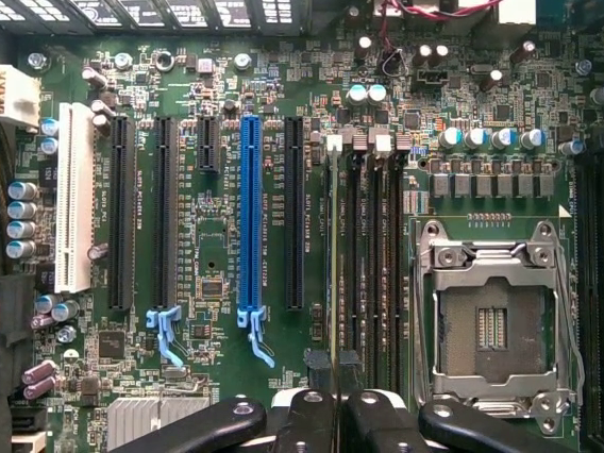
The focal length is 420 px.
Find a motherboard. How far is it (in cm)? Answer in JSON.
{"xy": [255, 218], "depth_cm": 19.4}
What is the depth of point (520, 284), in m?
0.197
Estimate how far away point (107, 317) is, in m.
0.199
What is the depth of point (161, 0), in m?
0.175
